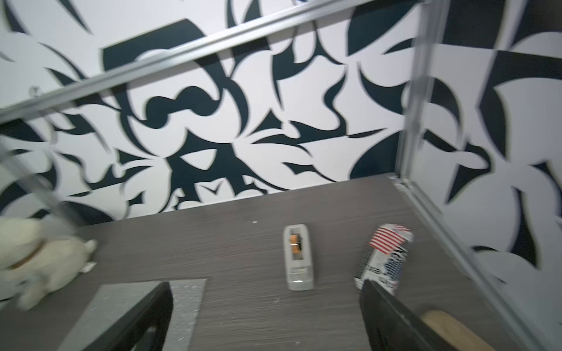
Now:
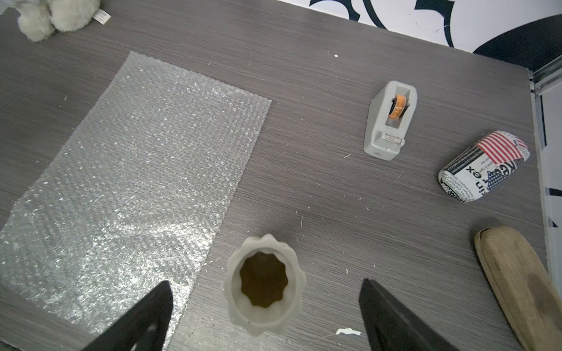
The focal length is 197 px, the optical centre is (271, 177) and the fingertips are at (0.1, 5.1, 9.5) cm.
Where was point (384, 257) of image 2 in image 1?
out of view
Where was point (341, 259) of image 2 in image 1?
out of view
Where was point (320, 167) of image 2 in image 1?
[255, 323]
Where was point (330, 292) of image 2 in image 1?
out of view
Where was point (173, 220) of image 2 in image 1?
out of view
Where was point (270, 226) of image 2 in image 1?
out of view
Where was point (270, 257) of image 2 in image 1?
out of view
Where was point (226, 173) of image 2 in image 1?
out of view
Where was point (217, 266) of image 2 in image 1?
out of view
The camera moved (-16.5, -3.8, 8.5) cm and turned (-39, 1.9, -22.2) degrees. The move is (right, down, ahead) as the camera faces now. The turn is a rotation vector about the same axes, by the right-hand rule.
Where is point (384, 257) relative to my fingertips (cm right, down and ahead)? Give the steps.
In image 1: out of view, so can't triangulate
Depth by eye ≈ 29.3 cm
Right of the camera ≈ 16.9 cm
Down from the camera ≈ 11.1 cm
From the fingertips = (right, down, depth) - fingertips = (16.9, 11.1, 29.3) - (0.1, 5.1, 9.5) = (16.8, 6.0, 19.8) cm
Between the fingers? no
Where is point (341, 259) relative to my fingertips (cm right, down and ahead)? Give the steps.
In image 1: out of view, so can't triangulate
Depth by eye ≈ 29.1 cm
Right of the camera ≈ 10.4 cm
Down from the camera ≈ 11.4 cm
From the fingertips = (right, down, depth) - fingertips = (10.4, 11.4, 29.1) - (0.1, 5.1, 9.5) = (10.3, 6.3, 19.6) cm
Between the fingers? no
